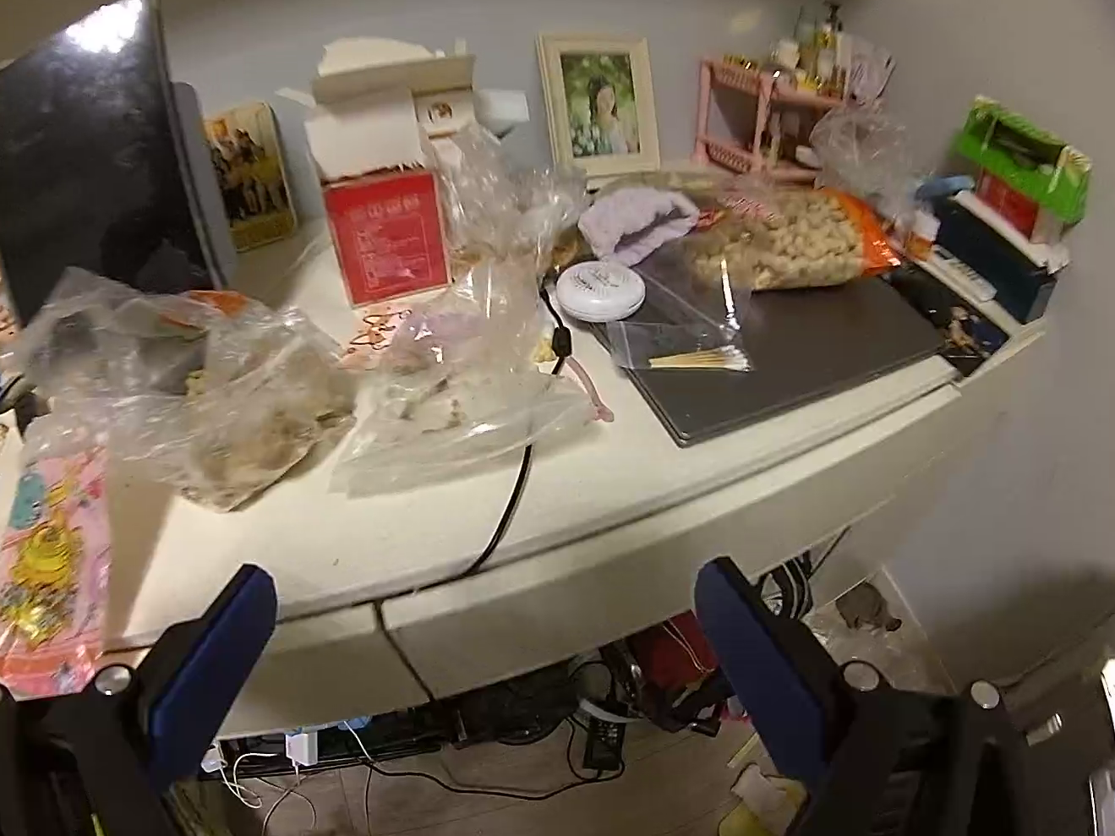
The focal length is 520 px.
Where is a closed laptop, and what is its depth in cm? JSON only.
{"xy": [784, 352], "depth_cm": 36.6}
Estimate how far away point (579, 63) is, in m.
0.62
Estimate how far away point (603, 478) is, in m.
0.33
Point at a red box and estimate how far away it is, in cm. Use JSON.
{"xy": [386, 233], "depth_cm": 45.3}
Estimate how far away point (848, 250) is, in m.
0.37
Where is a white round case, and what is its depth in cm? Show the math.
Location: (602, 288)
Edge pixels: (554, 292), (645, 292)
Size in pixels = 645 − 554 = 91 px
True size ≈ 7.5 cm
Depth = focal length × true size / size in pixels = 520 × 7.5 / 91 = 42.9 cm
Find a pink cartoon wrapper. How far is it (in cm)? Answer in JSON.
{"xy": [52, 563], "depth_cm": 27.0}
